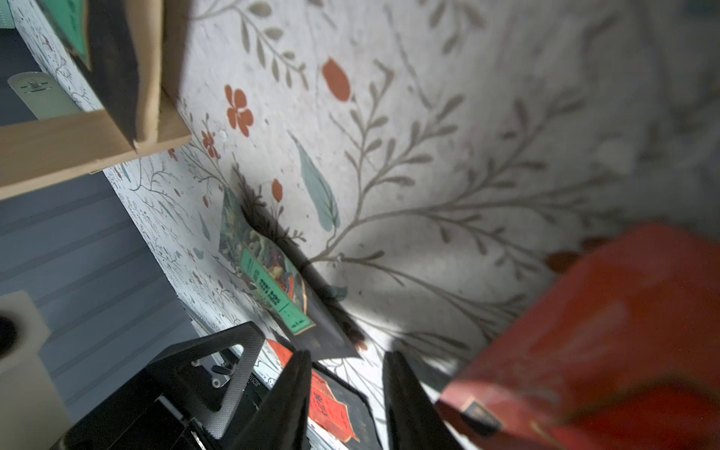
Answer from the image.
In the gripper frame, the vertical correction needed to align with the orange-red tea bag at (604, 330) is 5.2 centimetres up.
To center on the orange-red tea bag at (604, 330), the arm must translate right.
